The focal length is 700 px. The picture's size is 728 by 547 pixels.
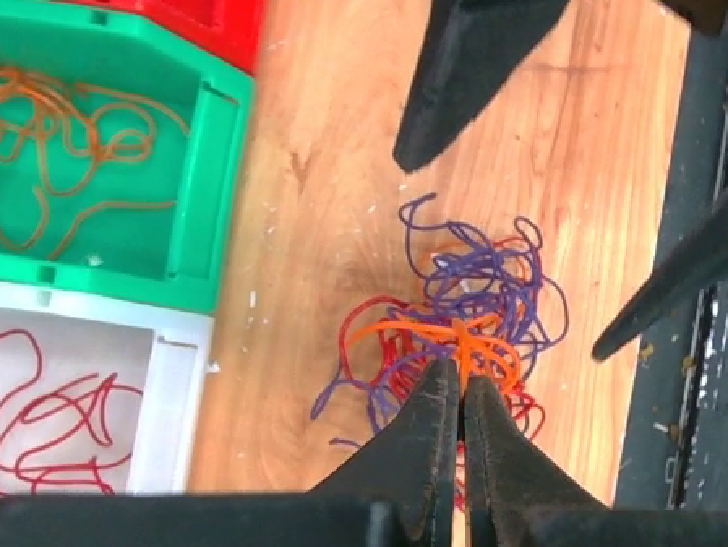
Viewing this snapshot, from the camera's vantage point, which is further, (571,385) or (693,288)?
(571,385)

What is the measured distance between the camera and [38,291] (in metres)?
0.304

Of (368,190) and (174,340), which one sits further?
(368,190)

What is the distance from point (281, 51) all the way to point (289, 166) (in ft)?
0.214

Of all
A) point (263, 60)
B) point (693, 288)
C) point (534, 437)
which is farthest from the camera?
point (263, 60)

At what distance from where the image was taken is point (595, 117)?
0.390 metres

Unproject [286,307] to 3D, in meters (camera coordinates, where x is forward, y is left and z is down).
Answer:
(0.380, 0.040, 0.018)

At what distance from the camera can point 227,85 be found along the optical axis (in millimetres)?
353

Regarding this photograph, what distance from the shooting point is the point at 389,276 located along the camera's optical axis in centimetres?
38.0

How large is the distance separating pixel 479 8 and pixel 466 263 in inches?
8.90

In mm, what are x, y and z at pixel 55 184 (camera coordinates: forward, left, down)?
(388, 157, -46)

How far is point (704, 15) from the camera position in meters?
0.162

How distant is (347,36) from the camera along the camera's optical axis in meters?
0.399

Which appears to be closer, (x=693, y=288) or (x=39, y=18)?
(x=693, y=288)

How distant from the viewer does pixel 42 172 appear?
15.31 inches

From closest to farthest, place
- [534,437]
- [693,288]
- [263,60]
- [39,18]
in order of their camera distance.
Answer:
1. [693,288]
2. [39,18]
3. [534,437]
4. [263,60]

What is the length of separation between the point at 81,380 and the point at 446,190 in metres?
0.211

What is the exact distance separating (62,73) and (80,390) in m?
0.158

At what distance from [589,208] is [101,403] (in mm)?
277

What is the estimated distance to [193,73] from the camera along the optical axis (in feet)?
1.131

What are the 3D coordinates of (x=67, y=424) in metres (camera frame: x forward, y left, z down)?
(0.373, 0.147, 0.076)

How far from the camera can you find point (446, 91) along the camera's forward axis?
0.547 feet

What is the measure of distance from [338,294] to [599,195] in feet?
0.512
